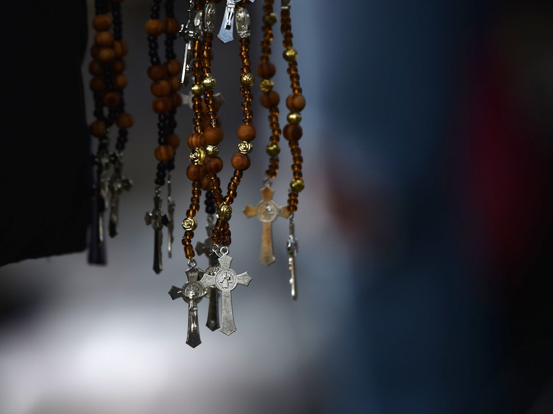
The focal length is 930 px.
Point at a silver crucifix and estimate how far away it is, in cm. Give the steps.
Position in the image: (226, 287)
Opposite edges: (224, 246), (228, 334)
Span in pixels = √((228 - 224)² + (334 - 246)²) = 88 px
Real span ≈ 4.0 cm
Depth = focal length · real span / span in pixels = 930 · 4.0 / 88 = 42.3 cm
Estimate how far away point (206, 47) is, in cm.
41.7
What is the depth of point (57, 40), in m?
0.45
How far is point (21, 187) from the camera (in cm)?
42.8
